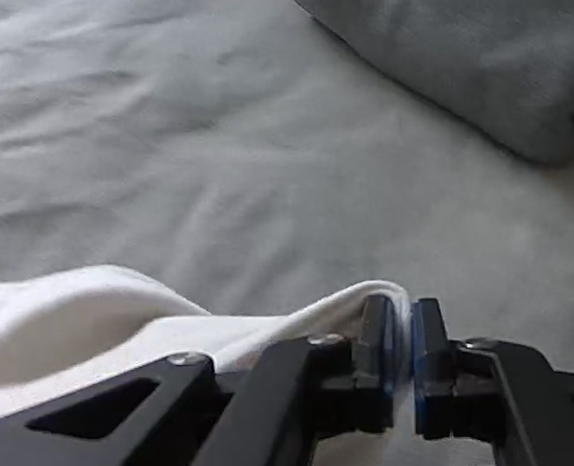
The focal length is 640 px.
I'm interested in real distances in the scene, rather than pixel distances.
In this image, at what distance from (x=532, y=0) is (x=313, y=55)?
0.422 ft

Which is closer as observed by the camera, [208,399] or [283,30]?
[208,399]

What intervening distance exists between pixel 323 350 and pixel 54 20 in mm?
412

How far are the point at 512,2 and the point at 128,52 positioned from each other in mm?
235

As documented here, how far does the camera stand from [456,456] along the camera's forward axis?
0.552 ft

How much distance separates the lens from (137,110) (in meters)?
0.342

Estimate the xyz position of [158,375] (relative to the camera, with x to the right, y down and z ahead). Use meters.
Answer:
(-0.019, 0.021, 0.091)

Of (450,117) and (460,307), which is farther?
(450,117)

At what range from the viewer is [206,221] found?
0.901ft

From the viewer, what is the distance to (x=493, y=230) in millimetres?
249

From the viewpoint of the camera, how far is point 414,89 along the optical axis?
31.5cm

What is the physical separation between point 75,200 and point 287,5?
7.90 inches

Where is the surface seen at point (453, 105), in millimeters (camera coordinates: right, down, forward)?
(78, -60, 293)

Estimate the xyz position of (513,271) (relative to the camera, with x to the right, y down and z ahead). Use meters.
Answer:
(0.085, 0.016, 0.232)

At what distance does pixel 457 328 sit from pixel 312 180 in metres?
0.100

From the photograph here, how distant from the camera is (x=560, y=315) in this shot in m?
0.213

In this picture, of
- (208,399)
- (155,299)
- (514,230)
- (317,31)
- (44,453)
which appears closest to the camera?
(44,453)

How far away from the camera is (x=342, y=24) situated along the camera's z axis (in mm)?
339

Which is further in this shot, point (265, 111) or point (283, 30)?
point (283, 30)

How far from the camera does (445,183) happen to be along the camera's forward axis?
273mm

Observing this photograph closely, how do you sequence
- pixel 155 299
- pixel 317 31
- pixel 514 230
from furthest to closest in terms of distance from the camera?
1. pixel 317 31
2. pixel 514 230
3. pixel 155 299

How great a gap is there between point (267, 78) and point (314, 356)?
0.873 feet

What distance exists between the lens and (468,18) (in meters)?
0.284
